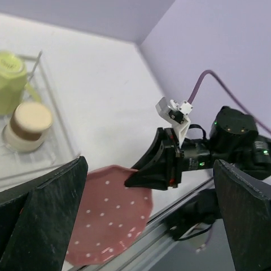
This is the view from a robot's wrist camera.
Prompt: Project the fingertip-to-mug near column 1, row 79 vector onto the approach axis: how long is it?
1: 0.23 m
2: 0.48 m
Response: 1

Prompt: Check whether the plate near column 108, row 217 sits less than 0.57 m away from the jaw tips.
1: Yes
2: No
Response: 1

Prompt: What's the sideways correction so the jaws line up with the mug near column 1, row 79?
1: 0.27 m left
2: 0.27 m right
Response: 1

